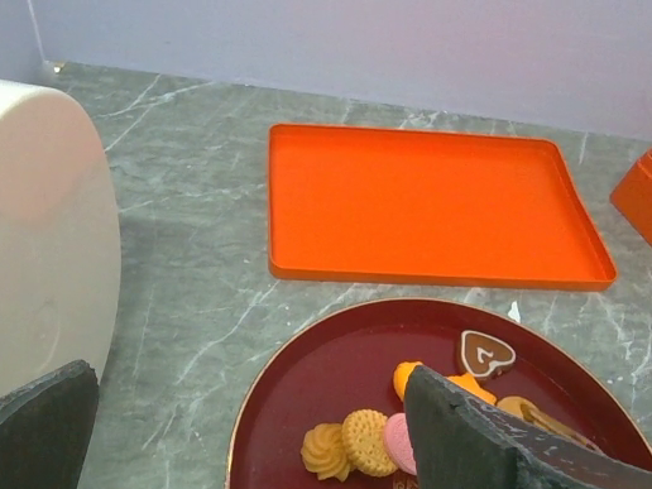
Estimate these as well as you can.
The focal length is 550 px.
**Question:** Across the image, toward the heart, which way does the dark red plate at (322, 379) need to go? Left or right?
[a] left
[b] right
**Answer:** b

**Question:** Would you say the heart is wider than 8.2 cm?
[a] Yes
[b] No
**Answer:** b

